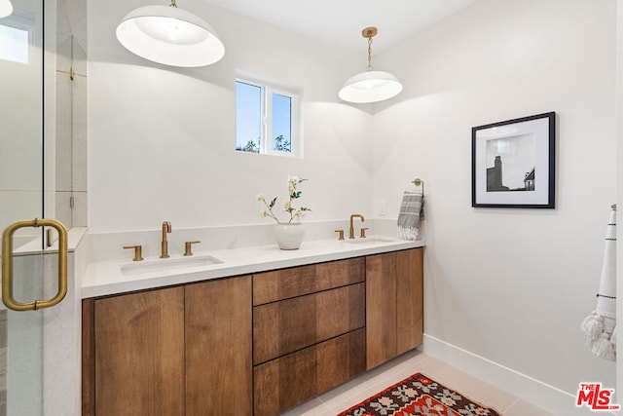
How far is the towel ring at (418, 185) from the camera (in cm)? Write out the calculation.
Edges: (412, 180), (424, 195)
Actual span ≈ 16.2 cm
Span in the image = √((424 - 412)² + (195 - 180)²) = 19 px
Focal length ≈ 290 px
Distance from the camera = focal length · actual span / span in the image = 290 · 16.2 / 19 = 247.3 cm
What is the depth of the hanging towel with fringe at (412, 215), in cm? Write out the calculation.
Edges: (414, 191), (406, 239)
Actual span ≈ 40.1 cm
Span in the image = √((414 - 406)² + (239 - 191)²) = 49 px
Distance from the camera = focal length · actual span / span in the image = 290 · 40.1 / 49 = 237.3 cm
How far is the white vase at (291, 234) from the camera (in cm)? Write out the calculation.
Edges: (274, 235), (304, 235)
Actual span ≈ 20.5 cm
Span in the image = 304 - 274 = 30 px
Distance from the camera = focal length · actual span / span in the image = 290 · 20.5 / 30 = 198.2 cm
